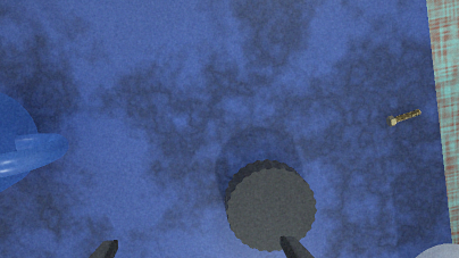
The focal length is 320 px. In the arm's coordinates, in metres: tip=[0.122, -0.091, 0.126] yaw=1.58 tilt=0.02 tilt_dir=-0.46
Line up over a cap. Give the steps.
Cap: pixel (268, 205)
Going straight down, the gripper lands at: (199, 183)
Gap right in the image ≈ 0.044 m
Gap up in the image ≈ -0.007 m
Image right, in the arm's axes = (cos(yaw), sin(yaw)) = (cos(1.58), sin(1.58)) = (-0.009, 1.000)
Image up, in the arm's axes = (-sin(yaw), cos(yaw)) = (-1.000, -0.009)
Move = gap right × image right + gap up × image up = 0.044 × (-0.009, 1.000) + (-0.007) × (-1.000, -0.009) = (0.007, 0.044) m
New position = tip + move = (0.122, -0.091) + (0.007, 0.044) = (0.129, -0.047) m
Distance to move = √(0.007² + 0.044²) = 0.045 m
Lined up before moving (within 0.02 m)? 0.045 ≥ 0.02, so no
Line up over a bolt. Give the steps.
Bolt: pixel (401, 117)
Going straight down, the gripper lands at: (199, 183)
Gap right in the image ≈ 0.130 m
Gap up in the image ≈ 0.044 m
Image right, in the arm's axes = (cos(yaw), sin(yaw)) = (cos(1.58), sin(1.58)) = (-0.009, 1.000)
Image up, in the arm's axes = (-sin(yaw), cos(yaw)) = (-1.000, -0.009)
Move = gap right × image right + gap up × image up = 0.130 × (-0.009, 1.000) + 0.044 × (-1.000, -0.009) = (-0.045, 0.130) m
New position = tip + move = (0.122, -0.091) + (-0.045, 0.130) = (0.077, 0.039) m
Distance to move = √((-0.045)² + 0.130²) = 0.138 m
Lined up before moving (within 0.02 m)? 0.138 ≥ 0.02, so no
